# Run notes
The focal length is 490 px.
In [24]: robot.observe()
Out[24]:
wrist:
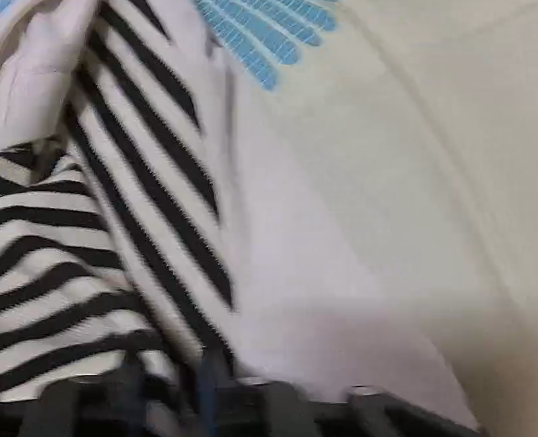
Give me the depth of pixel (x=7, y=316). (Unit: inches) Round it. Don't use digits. Six inches
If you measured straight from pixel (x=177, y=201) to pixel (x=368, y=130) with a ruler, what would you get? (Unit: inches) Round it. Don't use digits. Three inches
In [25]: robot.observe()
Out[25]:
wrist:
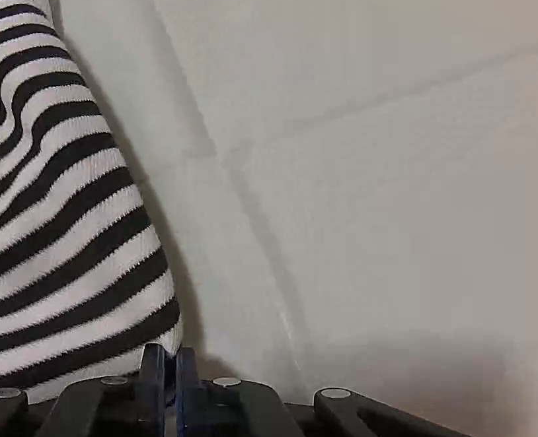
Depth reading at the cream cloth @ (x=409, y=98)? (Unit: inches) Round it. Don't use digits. Nine inches
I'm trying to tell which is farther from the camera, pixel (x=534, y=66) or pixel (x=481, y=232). Pixel (x=534, y=66)
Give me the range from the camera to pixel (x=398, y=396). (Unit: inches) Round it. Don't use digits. Seven inches
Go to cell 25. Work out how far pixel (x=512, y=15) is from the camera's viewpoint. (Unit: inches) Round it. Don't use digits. Nine inches
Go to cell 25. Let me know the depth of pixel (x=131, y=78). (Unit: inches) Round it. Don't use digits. Nine inches
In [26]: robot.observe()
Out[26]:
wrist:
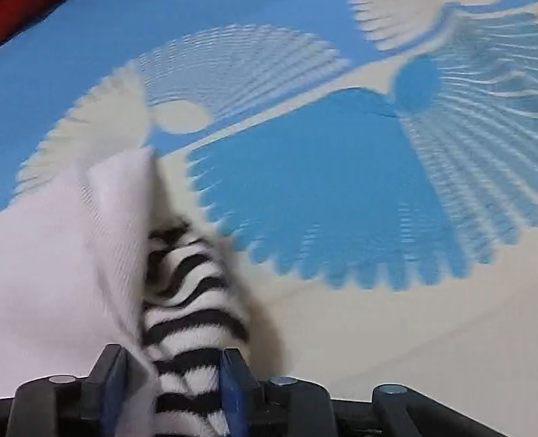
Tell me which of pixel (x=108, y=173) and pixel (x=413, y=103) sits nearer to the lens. Pixel (x=108, y=173)
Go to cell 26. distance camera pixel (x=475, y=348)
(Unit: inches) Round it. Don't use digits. Seven inches
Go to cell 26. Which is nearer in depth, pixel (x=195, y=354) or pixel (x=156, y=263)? Pixel (x=195, y=354)
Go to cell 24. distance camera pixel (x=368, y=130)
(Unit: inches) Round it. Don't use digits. Eight inches
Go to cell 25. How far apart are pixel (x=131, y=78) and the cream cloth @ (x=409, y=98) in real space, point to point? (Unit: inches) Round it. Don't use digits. Five inches
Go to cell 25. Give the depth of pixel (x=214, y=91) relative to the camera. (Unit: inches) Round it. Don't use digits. Nine inches
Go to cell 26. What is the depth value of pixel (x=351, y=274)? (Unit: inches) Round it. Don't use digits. Nine inches
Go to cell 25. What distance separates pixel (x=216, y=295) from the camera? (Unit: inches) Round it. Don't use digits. Seven inches
